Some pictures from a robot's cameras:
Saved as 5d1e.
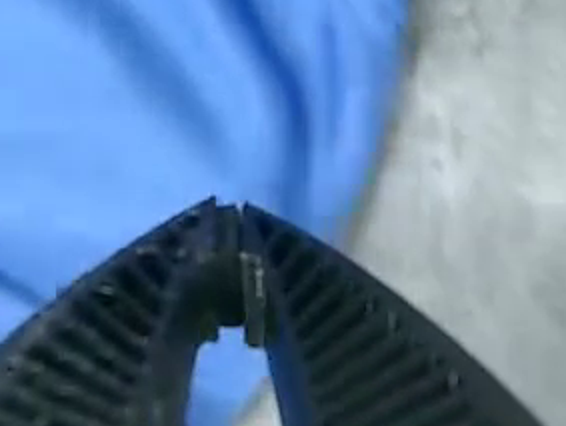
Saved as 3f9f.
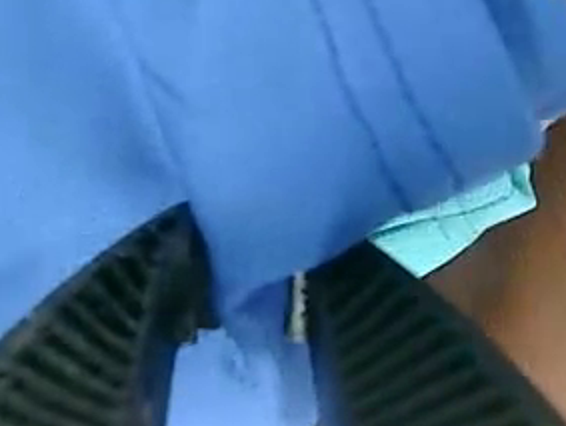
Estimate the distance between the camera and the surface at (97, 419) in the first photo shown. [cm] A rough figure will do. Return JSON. {"value_cm": 9}
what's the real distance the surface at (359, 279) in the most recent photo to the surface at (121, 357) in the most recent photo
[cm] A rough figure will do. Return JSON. {"value_cm": 3}
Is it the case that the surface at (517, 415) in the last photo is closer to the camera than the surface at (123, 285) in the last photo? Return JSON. {"value": true}
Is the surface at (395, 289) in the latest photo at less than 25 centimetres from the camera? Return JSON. {"value": true}
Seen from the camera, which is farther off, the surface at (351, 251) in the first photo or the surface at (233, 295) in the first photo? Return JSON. {"value": "surface at (351, 251) in the first photo"}
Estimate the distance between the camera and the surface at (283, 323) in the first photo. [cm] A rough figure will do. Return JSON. {"value_cm": 11}
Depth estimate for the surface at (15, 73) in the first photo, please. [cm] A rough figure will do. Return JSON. {"value_cm": 17}
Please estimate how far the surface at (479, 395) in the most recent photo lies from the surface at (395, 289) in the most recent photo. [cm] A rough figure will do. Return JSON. {"value_cm": 2}
